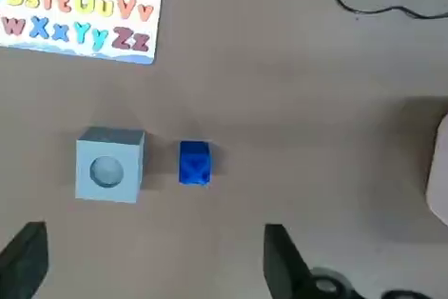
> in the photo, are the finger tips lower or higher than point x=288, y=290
Higher.
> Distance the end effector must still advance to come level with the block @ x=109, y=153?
37.1 centimetres.
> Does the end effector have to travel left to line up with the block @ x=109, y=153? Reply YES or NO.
YES.
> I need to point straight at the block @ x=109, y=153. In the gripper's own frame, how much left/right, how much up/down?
Left by 9.6 centimetres, down by 6.1 centimetres.
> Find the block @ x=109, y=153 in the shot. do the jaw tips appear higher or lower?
Lower.
